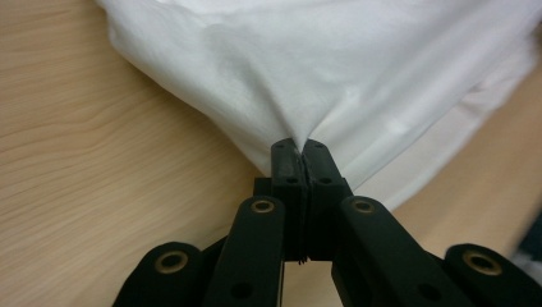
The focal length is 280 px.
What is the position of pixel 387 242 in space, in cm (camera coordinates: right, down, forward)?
(2.6, 2.0, 6.0)

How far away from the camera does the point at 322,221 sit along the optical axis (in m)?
0.081

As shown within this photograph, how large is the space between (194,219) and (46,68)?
18.4 centimetres

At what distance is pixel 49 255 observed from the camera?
6.10 inches

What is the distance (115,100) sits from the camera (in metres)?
0.217

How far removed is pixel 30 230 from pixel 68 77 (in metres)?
0.130

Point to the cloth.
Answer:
(307,77)

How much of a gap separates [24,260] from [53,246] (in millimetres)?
14

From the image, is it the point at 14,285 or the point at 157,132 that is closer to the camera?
the point at 14,285

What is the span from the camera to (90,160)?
0.603 ft

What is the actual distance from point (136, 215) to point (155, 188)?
20mm

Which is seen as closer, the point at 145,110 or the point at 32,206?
the point at 32,206

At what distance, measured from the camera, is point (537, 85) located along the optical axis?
307mm

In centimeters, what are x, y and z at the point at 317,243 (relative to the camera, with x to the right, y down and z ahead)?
(1.4, 2.7, 8.3)

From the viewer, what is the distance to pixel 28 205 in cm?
16.2

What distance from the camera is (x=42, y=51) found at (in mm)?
240

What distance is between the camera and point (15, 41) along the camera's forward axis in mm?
245

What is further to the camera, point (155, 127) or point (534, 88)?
point (534, 88)
